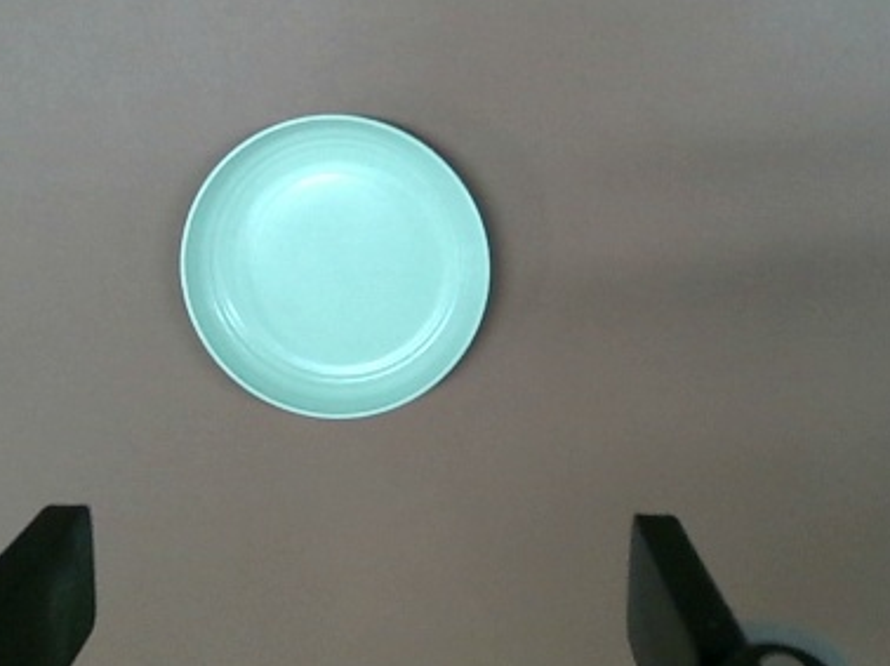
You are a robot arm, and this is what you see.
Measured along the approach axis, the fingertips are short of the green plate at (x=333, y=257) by 44 cm.
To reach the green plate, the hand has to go left.
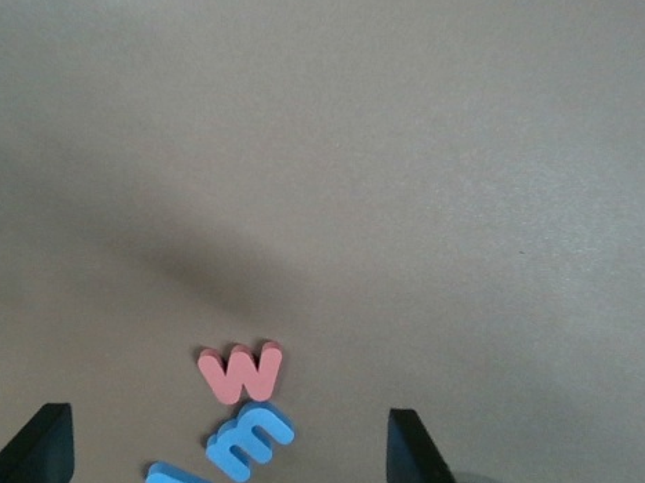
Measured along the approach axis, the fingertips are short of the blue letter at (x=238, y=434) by 7 cm.
